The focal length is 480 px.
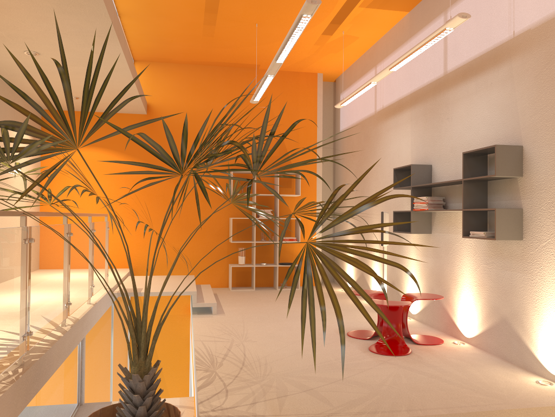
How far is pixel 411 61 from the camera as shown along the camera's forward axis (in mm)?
6032

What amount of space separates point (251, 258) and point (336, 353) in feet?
13.9

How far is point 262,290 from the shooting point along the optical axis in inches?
319

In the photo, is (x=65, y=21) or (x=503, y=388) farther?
(x=65, y=21)

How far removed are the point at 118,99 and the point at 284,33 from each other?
15.9 ft

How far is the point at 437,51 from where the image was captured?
5.41 m

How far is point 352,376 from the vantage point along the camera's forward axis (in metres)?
3.73

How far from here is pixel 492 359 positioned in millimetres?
4233

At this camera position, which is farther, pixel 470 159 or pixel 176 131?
pixel 176 131

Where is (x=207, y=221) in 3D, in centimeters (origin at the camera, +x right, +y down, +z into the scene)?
(-121, 23, 831)

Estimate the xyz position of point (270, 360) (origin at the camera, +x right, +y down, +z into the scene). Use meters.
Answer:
(-0.06, 1.30, 4.12)

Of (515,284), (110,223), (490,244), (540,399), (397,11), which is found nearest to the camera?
(540,399)

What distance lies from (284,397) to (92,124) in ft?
20.5

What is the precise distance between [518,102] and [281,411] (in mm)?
3145

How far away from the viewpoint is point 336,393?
337 cm

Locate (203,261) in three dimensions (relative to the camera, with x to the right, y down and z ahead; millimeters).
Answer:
(-1276, 912, 8291)

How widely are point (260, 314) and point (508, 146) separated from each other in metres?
3.51

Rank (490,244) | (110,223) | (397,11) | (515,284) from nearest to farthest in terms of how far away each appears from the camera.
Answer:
1. (515,284)
2. (490,244)
3. (397,11)
4. (110,223)

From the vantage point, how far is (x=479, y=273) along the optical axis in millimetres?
4589

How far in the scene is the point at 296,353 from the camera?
172 inches

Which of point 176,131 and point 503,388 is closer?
point 503,388

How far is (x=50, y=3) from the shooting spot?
3917 millimetres

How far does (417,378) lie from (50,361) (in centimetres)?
265
